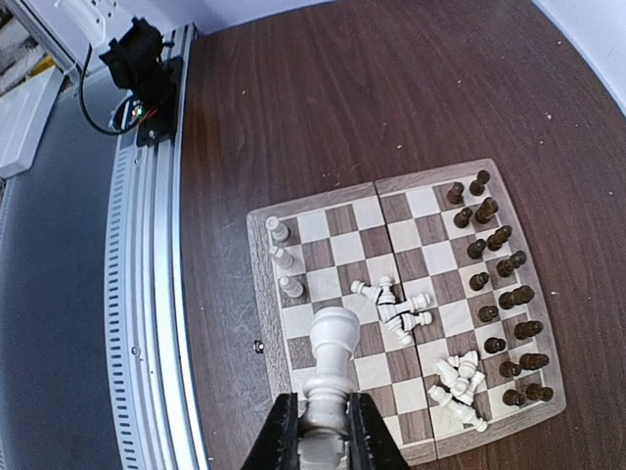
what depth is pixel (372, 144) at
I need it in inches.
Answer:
I'd say 15.5 in.
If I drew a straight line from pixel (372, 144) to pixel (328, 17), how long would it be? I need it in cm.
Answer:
About 29.7 cm apart.
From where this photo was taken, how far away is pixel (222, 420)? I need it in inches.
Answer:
About 12.1 in.
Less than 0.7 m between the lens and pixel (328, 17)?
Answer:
Yes.
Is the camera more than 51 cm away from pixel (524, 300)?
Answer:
No.
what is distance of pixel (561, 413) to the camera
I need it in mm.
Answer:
It's 252 mm away.
